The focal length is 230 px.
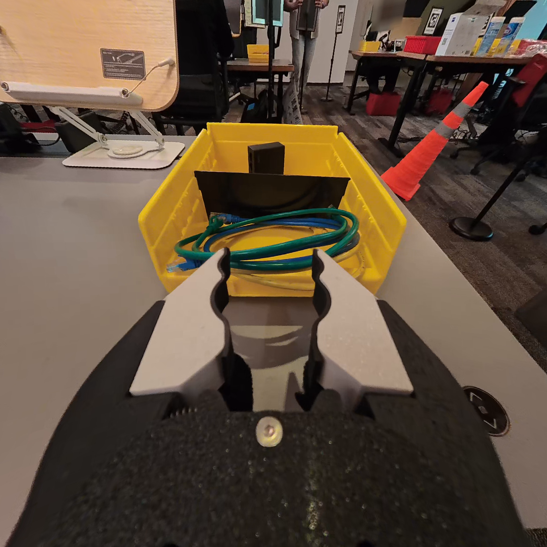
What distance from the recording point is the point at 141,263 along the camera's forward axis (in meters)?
0.29

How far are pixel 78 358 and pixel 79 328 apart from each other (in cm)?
3.3

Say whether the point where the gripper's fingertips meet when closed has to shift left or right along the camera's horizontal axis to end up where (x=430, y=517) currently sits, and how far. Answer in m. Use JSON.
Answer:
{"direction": "right", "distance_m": 0.027}

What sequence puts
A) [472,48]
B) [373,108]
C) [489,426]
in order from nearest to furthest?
[489,426]
[472,48]
[373,108]

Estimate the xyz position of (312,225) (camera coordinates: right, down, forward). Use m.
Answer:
(0.052, -0.063, 0.300)

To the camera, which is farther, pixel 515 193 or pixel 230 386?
pixel 515 193

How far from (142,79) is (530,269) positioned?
190.3 centimetres

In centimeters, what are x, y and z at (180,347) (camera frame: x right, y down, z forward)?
(-3.0, 2.4, 7.3)

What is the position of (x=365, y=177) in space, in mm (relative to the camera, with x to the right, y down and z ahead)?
(102, -105, 253)

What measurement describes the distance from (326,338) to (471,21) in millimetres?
2866

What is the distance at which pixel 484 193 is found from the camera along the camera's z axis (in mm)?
1901

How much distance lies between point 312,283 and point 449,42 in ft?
8.82

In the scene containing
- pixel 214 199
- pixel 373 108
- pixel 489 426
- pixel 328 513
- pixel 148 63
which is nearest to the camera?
pixel 328 513

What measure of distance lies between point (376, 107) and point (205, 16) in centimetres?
324.1

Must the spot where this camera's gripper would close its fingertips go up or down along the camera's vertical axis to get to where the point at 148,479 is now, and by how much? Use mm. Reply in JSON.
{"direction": "down", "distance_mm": 54}

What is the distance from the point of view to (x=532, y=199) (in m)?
1.84

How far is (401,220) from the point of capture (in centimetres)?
18.6

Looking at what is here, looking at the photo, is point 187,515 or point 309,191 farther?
point 309,191

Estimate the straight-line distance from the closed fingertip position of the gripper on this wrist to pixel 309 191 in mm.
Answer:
187

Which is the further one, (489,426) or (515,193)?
(515,193)

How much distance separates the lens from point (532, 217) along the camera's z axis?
1654 mm

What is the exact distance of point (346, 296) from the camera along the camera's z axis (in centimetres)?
9.4

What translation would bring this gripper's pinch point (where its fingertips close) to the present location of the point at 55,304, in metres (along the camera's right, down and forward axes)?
(-0.229, 0.048, 0.090)

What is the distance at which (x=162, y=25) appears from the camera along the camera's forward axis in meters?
0.36

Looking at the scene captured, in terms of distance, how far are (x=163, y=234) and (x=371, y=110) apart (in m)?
4.54

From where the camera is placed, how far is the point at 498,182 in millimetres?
2035

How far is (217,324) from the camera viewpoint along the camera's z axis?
0.267ft
